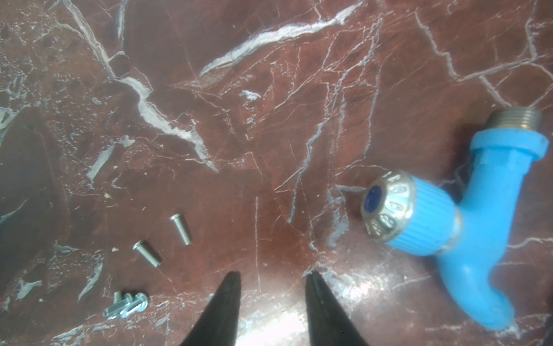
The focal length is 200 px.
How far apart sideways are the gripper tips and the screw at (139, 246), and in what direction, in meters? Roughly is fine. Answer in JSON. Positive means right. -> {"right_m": -0.10}
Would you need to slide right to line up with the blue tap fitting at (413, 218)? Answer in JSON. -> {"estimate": true}
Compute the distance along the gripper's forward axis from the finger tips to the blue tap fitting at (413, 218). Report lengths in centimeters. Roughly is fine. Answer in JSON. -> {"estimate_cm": 1}
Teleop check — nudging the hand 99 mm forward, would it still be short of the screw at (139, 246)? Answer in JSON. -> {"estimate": false}
